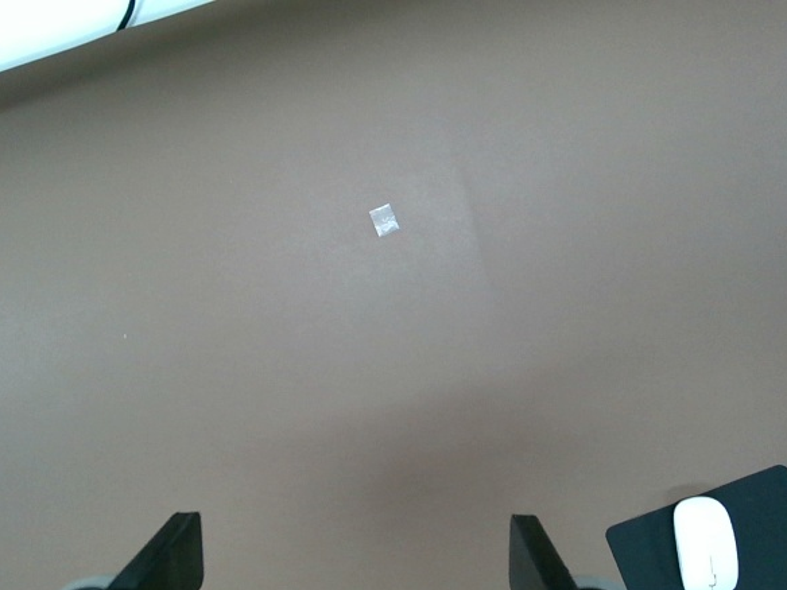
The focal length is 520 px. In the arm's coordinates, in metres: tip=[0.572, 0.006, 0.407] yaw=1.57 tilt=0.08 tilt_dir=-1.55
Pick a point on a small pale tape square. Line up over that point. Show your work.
Small pale tape square: at (383, 218)
Where the gripper would land: (412, 351)
Error right in the image ≈ -0.029 m
Error up in the image ≈ 0.145 m
Image right, in the arm's axes = (cos(yaw), sin(yaw)) = (cos(1.57), sin(1.57)) = (0.001, 1.000)
Image up, in the arm's axes = (-sin(yaw), cos(yaw)) = (-1.000, 0.001)
Move = error right · image right + error up · image up = -0.029 · (0.001, 1.000) + 0.145 · (-1.000, 0.001) = (-0.145, -0.029) m
Target = tip + move = (0.572, 0.006) + (-0.145, -0.029) = (0.427, -0.023) m
Distance to move = √((-0.145)² + (-0.029)²) = 0.148 m
Lined up before moving (within 0.02 m)? 0.148 ≥ 0.02, so no
